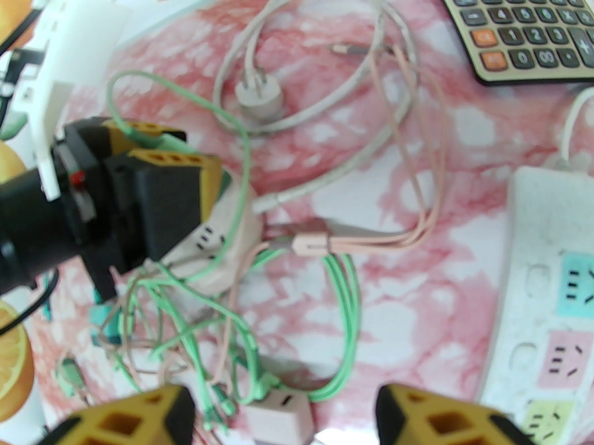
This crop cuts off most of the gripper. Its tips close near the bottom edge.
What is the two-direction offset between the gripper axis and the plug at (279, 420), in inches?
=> 0.2 left and 4.3 down
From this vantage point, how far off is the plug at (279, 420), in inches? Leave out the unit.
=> 7.7
